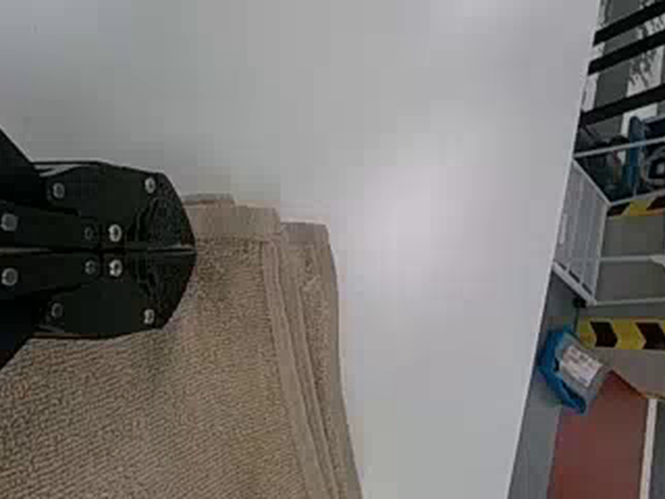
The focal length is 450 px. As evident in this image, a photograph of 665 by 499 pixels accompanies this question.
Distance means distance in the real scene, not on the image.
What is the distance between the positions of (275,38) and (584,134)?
232.9 centimetres

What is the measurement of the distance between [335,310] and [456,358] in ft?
0.430

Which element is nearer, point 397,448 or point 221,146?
point 221,146

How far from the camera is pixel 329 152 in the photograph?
0.993ft

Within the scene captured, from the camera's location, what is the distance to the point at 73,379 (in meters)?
0.193

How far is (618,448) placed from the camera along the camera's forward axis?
2125 millimetres

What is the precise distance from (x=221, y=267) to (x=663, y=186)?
96.78 inches

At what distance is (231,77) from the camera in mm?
266

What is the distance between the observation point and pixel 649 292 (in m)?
1.831

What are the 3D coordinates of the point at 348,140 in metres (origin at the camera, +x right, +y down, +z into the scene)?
(0.011, -0.076, 0.312)

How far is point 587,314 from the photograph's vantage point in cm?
199.5

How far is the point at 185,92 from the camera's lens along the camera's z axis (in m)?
0.249

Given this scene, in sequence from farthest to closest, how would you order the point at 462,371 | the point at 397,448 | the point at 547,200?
the point at 547,200
the point at 462,371
the point at 397,448

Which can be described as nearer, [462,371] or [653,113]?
[462,371]

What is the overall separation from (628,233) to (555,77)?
76.14 inches

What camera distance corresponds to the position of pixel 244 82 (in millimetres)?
270

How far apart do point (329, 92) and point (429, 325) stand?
18.3cm

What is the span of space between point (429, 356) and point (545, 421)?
1773 mm

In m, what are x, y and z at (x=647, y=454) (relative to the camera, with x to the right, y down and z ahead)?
(1.647, 1.071, 2.293)

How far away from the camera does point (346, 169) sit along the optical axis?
309 millimetres

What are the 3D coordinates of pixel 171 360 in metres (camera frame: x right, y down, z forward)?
(-0.077, 0.053, 0.218)

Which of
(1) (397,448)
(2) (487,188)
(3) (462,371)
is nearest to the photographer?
(1) (397,448)
